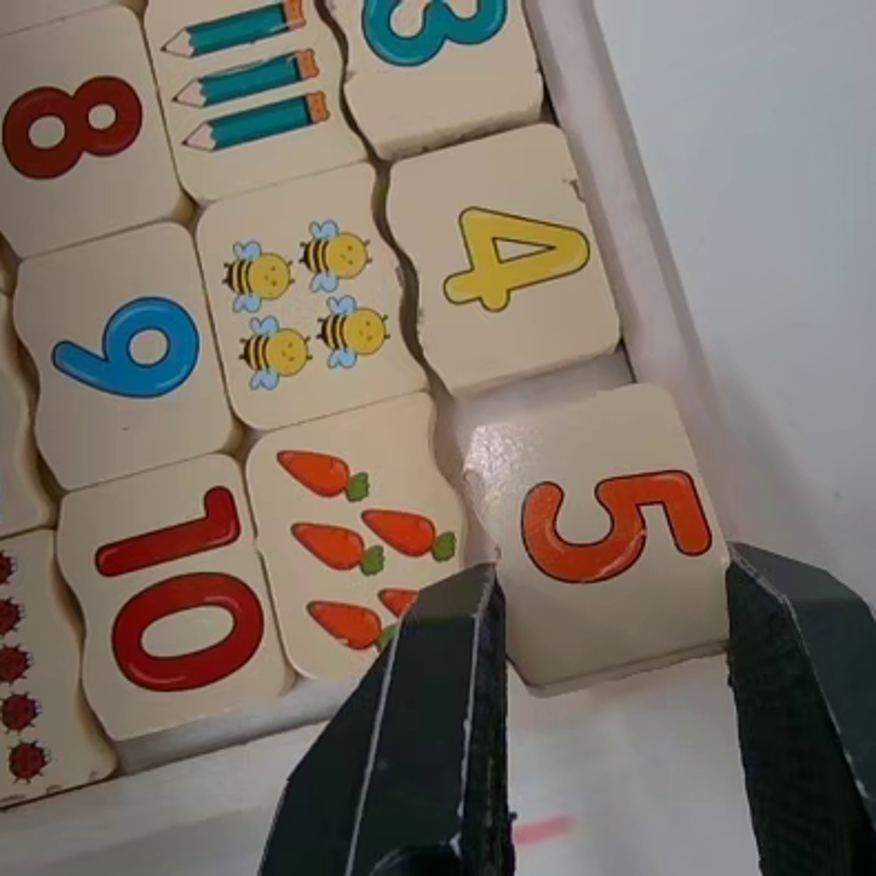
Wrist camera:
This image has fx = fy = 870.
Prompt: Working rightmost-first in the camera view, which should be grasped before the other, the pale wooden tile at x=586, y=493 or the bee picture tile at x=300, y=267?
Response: The pale wooden tile.

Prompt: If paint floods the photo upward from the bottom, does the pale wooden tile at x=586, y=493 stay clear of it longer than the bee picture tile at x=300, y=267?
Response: No.

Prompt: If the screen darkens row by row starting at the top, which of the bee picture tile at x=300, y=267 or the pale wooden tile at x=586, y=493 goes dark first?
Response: The bee picture tile.

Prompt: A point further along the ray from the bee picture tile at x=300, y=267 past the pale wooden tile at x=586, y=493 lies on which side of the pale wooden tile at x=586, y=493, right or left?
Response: Right.

